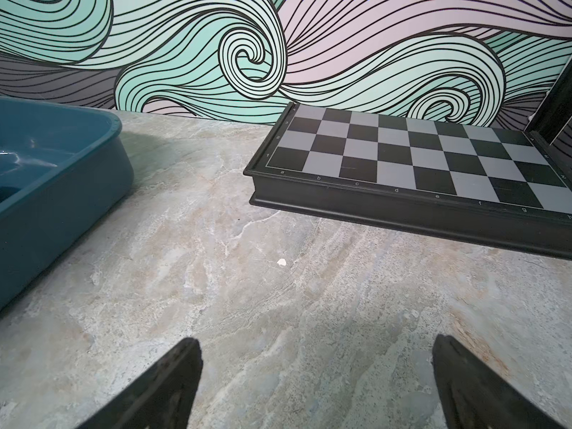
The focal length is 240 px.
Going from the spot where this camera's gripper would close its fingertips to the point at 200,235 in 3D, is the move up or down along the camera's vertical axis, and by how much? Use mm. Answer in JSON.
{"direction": "up", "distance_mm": 31}

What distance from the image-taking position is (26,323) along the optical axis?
7.90 inches

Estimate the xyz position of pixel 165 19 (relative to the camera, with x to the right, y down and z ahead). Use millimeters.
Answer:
(-181, -276, 385)

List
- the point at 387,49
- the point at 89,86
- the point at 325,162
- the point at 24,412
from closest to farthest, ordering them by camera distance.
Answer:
1. the point at 24,412
2. the point at 325,162
3. the point at 387,49
4. the point at 89,86

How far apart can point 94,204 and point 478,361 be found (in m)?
0.307

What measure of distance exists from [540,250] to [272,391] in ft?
0.907

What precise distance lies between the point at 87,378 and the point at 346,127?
33.0 cm

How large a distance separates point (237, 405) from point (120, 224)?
20.4cm

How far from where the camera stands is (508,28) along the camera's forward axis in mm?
298

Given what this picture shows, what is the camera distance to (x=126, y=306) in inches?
8.06

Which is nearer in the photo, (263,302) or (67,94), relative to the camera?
(263,302)

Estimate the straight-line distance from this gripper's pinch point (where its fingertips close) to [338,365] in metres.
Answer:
0.089

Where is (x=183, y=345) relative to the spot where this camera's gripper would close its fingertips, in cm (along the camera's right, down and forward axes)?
(-4.8, -0.5, -0.1)

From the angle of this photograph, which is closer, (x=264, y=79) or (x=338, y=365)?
(x=338, y=365)

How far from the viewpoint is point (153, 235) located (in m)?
0.253

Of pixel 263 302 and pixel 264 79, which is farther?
pixel 264 79

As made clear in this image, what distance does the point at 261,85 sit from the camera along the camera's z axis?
41.5 centimetres

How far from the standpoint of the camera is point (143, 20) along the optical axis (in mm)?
391

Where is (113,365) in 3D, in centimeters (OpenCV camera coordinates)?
(-11.5, 9.5, 17.6)

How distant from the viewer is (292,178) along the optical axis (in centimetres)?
24.9

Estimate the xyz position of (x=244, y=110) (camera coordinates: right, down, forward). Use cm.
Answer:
(-7.2, -17.6, 44.5)

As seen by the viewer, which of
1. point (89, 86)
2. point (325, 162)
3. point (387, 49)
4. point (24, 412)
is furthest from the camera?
point (89, 86)

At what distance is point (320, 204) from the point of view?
260 millimetres

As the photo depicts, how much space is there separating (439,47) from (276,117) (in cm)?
27.3

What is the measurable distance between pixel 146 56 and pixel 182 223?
0.323 meters

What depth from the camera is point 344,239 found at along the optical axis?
23.9 centimetres

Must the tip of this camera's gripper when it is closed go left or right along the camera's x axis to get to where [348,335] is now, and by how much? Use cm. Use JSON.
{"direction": "right", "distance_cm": 3.7}
